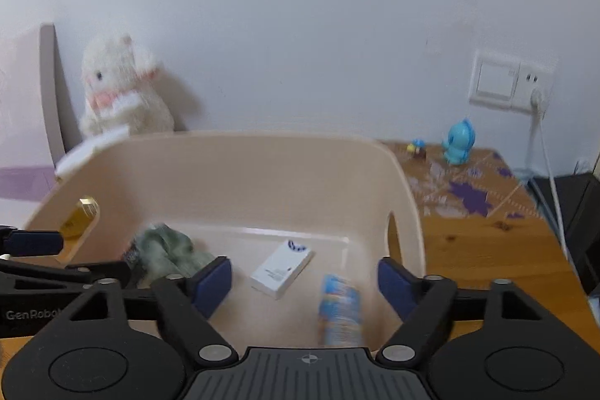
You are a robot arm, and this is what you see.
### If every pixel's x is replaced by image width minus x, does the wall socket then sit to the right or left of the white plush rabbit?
Left

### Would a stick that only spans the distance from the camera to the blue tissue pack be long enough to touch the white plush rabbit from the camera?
No

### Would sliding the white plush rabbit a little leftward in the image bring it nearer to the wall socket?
No

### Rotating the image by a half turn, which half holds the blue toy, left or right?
Left

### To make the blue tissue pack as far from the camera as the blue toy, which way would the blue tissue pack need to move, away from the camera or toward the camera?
Away from the camera

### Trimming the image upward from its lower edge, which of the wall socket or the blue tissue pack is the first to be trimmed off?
The blue tissue pack

